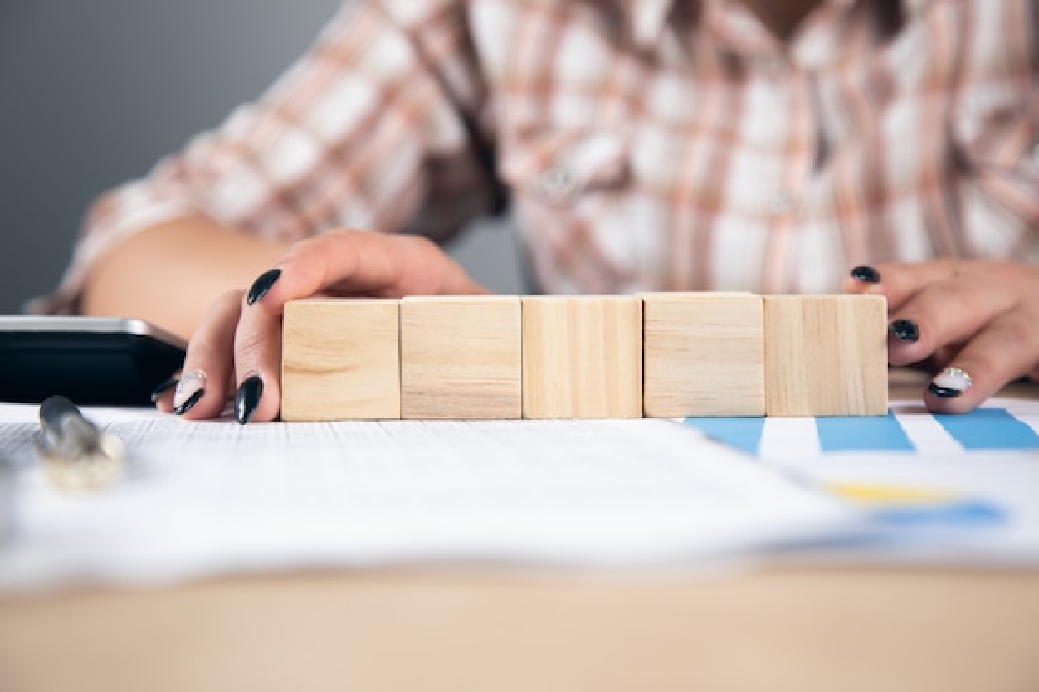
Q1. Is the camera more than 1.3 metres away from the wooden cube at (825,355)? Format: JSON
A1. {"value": false}

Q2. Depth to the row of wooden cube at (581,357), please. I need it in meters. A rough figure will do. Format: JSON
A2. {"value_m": 0.50}

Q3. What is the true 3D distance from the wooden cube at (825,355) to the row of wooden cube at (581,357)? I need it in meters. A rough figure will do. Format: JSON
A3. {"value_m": 0.08}

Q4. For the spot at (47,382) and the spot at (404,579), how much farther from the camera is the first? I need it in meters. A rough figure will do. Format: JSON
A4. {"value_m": 0.23}

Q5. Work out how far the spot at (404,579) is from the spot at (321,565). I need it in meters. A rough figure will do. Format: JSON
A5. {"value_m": 0.02}

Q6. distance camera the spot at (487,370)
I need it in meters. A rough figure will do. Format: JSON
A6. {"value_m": 0.50}

